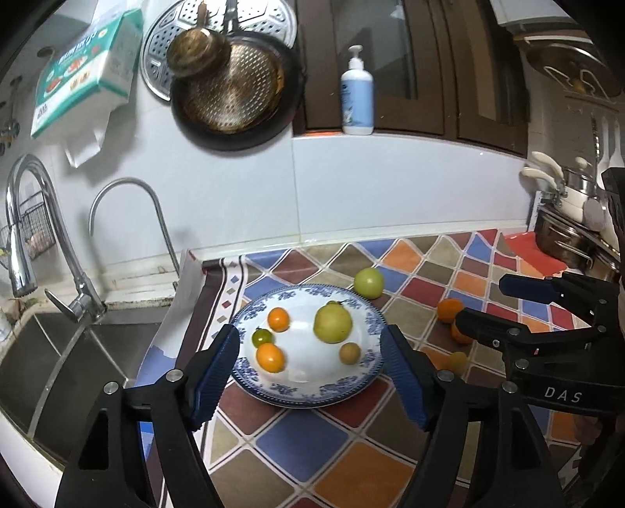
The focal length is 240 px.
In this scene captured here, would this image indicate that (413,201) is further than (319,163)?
Yes

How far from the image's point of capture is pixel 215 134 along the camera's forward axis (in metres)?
0.322

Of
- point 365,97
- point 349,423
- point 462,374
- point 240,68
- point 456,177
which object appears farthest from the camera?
point 456,177

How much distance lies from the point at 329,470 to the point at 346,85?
1.800 ft

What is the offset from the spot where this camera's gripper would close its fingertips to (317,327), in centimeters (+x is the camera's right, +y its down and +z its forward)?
(0.9, 4.0, 15.4)

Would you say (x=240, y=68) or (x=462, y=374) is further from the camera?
(x=240, y=68)

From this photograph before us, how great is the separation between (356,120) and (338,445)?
482 mm

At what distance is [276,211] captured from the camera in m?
0.437

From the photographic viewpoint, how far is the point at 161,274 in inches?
17.64

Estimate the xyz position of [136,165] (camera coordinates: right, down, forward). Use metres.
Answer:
(-0.332, -0.193, 0.343)

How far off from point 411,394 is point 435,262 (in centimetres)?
44.9

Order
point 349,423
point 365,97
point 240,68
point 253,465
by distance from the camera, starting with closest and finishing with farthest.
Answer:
point 253,465
point 349,423
point 240,68
point 365,97

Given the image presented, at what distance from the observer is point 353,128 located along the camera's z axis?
15.32 inches

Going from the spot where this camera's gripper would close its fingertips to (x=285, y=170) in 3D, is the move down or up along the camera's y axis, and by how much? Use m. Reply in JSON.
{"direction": "up", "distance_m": 0.204}

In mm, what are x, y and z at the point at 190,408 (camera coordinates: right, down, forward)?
(-39, 47, 62)

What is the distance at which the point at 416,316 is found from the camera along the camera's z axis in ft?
1.078

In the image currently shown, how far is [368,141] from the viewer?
38.9cm

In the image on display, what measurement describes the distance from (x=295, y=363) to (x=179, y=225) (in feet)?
1.130

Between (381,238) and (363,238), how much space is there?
0.036m

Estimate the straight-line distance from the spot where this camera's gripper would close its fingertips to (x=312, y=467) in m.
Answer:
0.154

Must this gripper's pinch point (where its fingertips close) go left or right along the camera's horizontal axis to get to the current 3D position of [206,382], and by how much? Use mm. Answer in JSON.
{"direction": "left", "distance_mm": 37}

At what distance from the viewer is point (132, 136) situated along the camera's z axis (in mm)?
312

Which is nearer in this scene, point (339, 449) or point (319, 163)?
point (339, 449)

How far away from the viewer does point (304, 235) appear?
469 mm

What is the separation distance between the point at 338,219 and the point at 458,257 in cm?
28.7

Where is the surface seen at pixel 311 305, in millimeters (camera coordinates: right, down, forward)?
(3, 61, 364)

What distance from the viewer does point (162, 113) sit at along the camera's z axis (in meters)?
0.307
